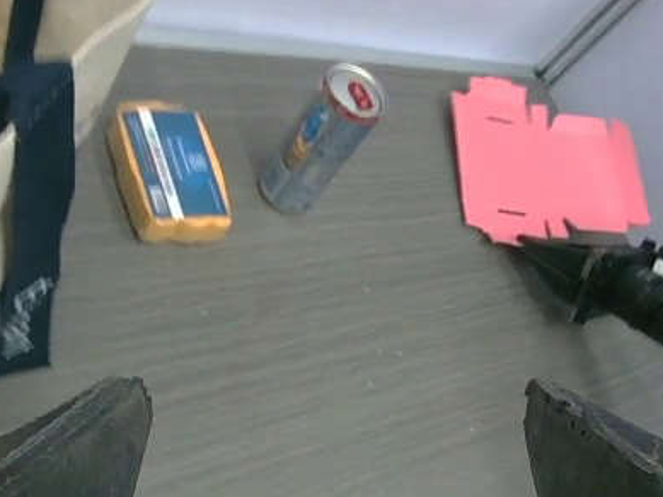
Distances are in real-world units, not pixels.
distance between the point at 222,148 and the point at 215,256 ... 11 centimetres
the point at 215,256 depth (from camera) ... 54 centimetres
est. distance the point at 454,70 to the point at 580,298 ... 35 centimetres
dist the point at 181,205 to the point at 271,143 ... 15 centimetres
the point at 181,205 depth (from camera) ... 50 centimetres
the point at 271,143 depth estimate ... 63 centimetres
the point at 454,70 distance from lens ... 84 centimetres
